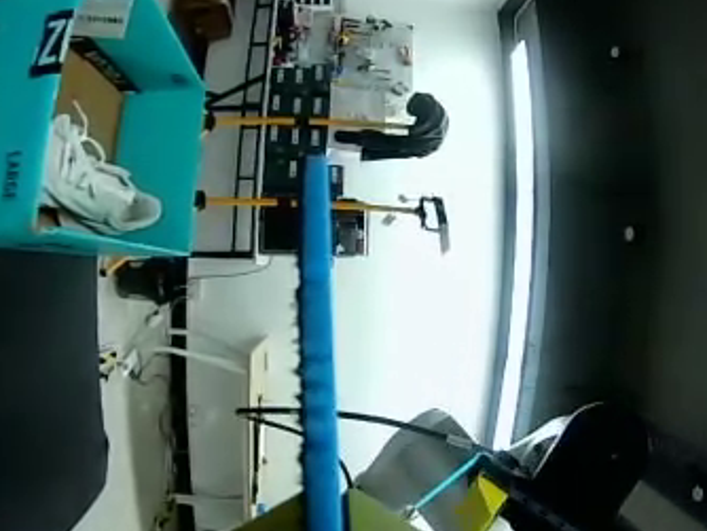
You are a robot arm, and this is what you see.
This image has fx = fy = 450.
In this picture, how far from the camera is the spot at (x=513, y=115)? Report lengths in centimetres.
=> 322.7 centimetres.
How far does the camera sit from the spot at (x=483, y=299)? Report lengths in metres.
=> 3.247 metres.
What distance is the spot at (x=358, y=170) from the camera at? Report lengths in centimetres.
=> 319.0 centimetres.
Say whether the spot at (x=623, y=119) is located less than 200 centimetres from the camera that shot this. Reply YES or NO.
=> NO.
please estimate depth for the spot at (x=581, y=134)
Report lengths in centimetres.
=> 310.1 centimetres.
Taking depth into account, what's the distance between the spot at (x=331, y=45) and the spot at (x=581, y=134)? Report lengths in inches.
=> 79.5 inches.
